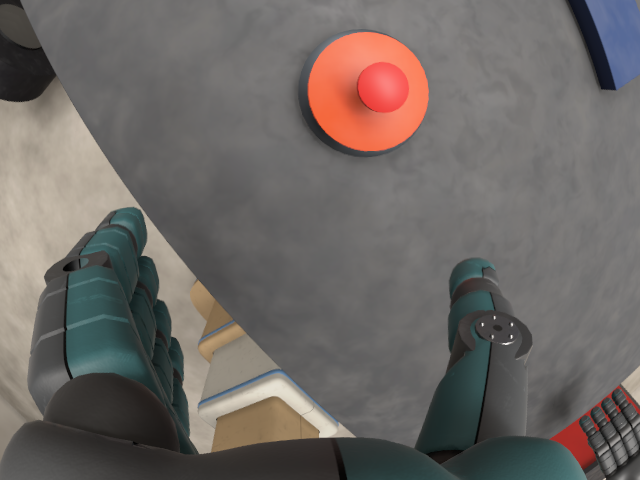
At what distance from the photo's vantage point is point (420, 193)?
304mm

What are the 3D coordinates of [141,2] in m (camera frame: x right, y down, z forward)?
(-0.168, -0.223, 0.212)

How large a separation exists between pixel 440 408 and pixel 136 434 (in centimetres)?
8.3

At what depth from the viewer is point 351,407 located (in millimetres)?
418

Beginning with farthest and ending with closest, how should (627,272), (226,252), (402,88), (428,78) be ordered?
(627,272) → (226,252) → (428,78) → (402,88)

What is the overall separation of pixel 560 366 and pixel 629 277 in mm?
207

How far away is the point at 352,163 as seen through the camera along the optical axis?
0.289 metres

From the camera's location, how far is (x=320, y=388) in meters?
0.397

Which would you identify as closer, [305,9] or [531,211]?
[305,9]

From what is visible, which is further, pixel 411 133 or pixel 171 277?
pixel 171 277

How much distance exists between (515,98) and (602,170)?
183 mm

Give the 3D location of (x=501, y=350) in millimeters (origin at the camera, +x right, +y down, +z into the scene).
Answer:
(63, 39, 96)

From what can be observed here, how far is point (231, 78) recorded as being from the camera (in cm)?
25.2

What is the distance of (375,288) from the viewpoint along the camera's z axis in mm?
342

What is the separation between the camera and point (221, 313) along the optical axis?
0.934 metres

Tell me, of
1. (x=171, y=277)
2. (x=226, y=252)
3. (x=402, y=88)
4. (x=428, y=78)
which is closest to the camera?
(x=402, y=88)

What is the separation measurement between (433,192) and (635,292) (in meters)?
0.523

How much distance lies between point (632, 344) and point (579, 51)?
664 mm

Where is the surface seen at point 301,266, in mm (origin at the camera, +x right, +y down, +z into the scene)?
(-19, 27, 326)

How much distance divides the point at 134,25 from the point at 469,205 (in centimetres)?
38.1

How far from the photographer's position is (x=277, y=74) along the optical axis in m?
0.254

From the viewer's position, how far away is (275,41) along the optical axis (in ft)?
0.794

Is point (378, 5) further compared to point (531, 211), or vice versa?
point (531, 211)
